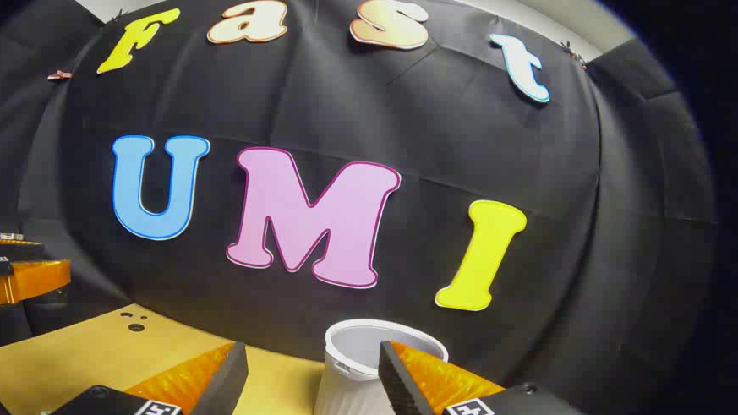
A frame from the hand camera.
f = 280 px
### Give me the range from the camera to pixel <320, 244>. Answer in meters.
Approx. 0.497 m.

### Where along the depth axis is pixel <391, 208>, counting from the camera, in meters?
Approx. 0.495 m.

### Looking at this photo, what's the depth of pixel <290, 149>, in meters?
Approx. 0.473 m.

### Tell me the distance between the camera and pixel <233, 139>. Answer in meters.
Approx. 0.469 m.

